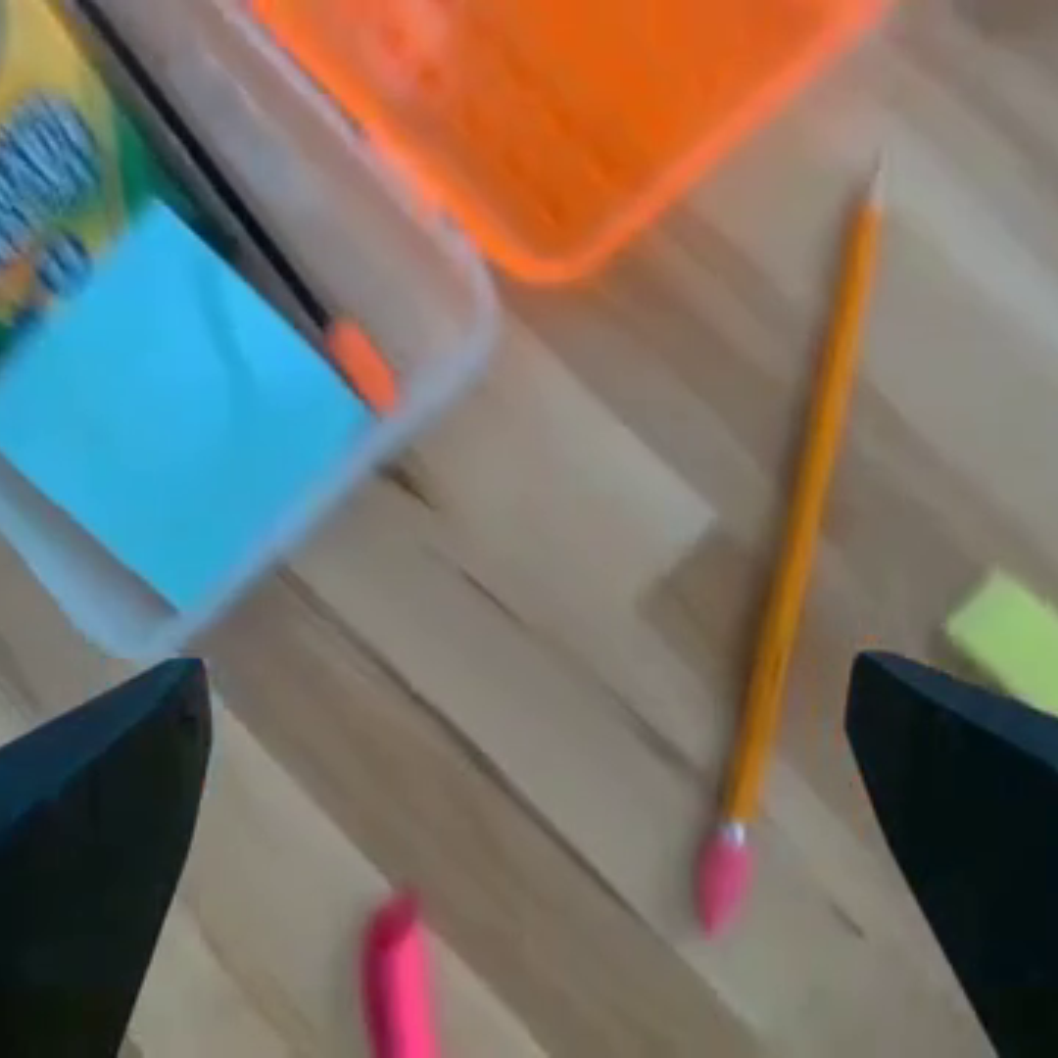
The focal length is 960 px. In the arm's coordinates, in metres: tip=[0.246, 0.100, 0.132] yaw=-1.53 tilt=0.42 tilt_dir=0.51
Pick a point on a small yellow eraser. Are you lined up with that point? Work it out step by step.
Small yellow eraser: pixel (1050, 659)
Going straight down, the gripper lands at: (604, 613)
Gap right in the image ~ 0.111 m
Gap up in the image ~ -0.011 m
Image right, in the arm's axes = (cos(yaw), sin(yaw)) = (cos(-1.53), sin(-1.53)) = (0.041, -0.999)
Image up, in the arm's axes = (-sin(yaw), cos(yaw)) = (0.999, 0.041)
Move = gap right * image right + gap up * image up = 0.111 * (0.041, -0.999) + (-0.011) * (0.999, 0.041) = (-0.006, -0.111) m
Target = tip + move = (0.246, 0.100) + (-0.006, -0.111) = (0.240, -0.011) m
Distance to move = sqrt((-0.006)**2 + (-0.111)**2) = 0.111 m
Lined up (within 0.02 m)? 0.111 >= 0.02, so no
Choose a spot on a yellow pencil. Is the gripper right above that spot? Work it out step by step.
Yellow pencil: pixel (797, 530)
Going straight down, the gripper lands at: (604, 613)
Gap right in the image ~ 0.048 m
Gap up in the image ~ 0.022 m
Image right, in the arm's axes = (cos(yaw), sin(yaw)) = (cos(-1.53), sin(-1.53)) = (0.041, -0.999)
Image up, in the arm's axes = (-sin(yaw), cos(yaw)) = (0.999, 0.041)
Move = gap right * image right + gap up * image up = 0.048 * (0.041, -0.999) + 0.022 * (0.999, 0.041) = (0.024, -0.047) m
Target = tip + move = (0.246, 0.100) + (0.024, -0.047) = (0.270, 0.053) m
Distance to move = sqrt(0.024**2 + (-0.047)**2) = 0.053 m
Lined up (within 0.02 m)? 0.053 >= 0.02, so no
